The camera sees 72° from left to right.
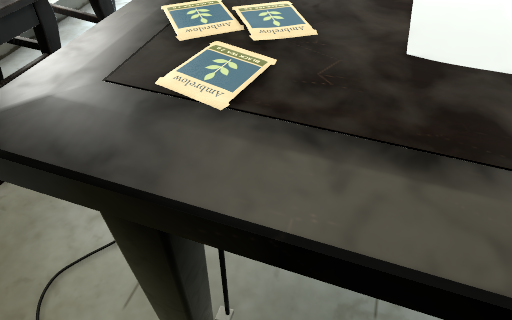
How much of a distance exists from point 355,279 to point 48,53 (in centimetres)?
137.6

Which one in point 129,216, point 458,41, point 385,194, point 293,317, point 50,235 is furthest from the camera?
point 50,235

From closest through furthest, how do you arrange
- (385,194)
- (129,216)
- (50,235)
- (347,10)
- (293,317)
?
(385,194)
(129,216)
(347,10)
(293,317)
(50,235)

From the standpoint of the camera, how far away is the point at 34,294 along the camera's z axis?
897 millimetres

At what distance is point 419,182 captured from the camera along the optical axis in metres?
0.167

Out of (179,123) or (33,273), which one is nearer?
(179,123)

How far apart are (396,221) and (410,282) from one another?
26 mm

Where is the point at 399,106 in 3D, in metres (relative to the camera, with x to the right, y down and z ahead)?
(0.085, -0.032, 0.209)

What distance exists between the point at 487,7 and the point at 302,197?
278 millimetres

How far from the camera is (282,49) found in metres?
0.255

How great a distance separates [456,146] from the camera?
0.185 meters

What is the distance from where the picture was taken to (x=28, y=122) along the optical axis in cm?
20.1

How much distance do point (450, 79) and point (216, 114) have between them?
154mm

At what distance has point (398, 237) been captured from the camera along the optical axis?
0.152 metres

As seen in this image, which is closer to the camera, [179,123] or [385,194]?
[385,194]

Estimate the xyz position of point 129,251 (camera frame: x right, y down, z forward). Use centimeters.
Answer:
(-11.9, 8.6, 33.2)

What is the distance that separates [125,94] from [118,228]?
13.9 centimetres

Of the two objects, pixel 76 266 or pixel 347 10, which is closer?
pixel 347 10

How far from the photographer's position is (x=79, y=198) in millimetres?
193

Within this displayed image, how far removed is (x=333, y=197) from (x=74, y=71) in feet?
0.608

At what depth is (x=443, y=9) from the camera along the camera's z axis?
1.008 ft

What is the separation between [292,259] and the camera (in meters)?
0.164

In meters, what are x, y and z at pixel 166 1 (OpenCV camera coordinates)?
(-0.079, -0.141, 0.314)
